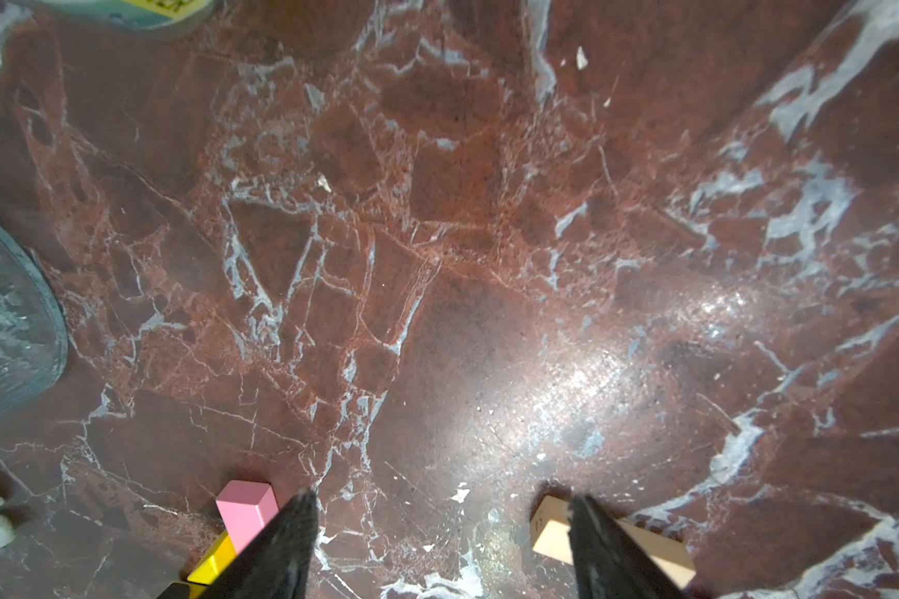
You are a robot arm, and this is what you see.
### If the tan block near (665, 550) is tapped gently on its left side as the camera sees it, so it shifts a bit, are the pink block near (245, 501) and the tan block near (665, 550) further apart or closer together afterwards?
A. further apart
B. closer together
A

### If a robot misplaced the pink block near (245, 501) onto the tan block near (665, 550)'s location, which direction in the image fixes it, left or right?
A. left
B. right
A

